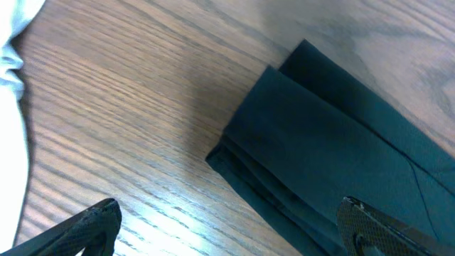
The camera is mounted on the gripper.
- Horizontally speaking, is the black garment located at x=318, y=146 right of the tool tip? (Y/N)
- Y
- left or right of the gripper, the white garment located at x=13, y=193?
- left
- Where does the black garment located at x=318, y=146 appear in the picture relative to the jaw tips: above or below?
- above
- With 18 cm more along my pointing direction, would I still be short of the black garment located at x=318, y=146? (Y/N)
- N
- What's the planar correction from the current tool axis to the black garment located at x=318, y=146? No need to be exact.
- 7 cm to the right and 2 cm down
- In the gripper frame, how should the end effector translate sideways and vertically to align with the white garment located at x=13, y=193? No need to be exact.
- 16 cm to the left and 5 cm down
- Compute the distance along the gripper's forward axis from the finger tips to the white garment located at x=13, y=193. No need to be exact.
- 6 cm
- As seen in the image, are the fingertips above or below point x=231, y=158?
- below
